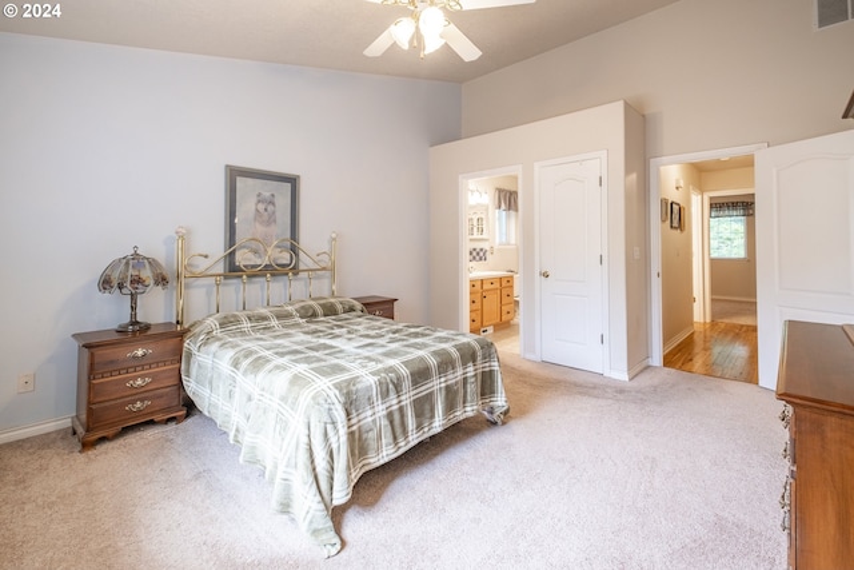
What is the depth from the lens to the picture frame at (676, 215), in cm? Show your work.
Edges: (676, 202), (675, 229)
Physical size across the view ~ 33.7 cm
Size in the image = sqrt((676 - 675)**2 + (229 - 202)**2) = 27 px
Focal length ~ 400 px
Distance from the camera = focal length * physical size / size in the image = 400 * 33.7 / 27 = 499.3 cm
